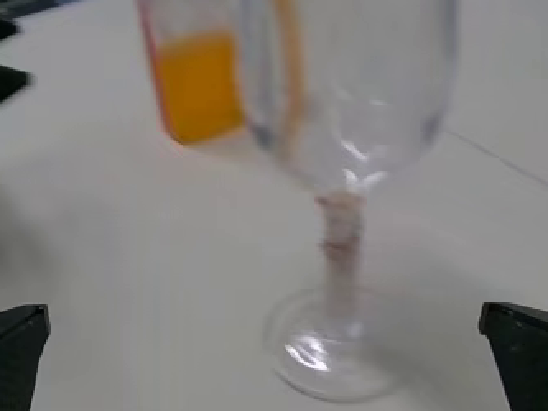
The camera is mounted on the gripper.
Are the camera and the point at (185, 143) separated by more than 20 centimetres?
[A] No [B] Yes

B

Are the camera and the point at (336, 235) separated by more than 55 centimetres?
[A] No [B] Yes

A

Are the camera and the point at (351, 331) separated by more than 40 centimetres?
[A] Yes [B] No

B

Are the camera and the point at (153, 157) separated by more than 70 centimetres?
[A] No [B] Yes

A

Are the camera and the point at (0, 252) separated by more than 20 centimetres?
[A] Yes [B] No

A

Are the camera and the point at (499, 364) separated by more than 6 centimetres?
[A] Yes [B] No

A

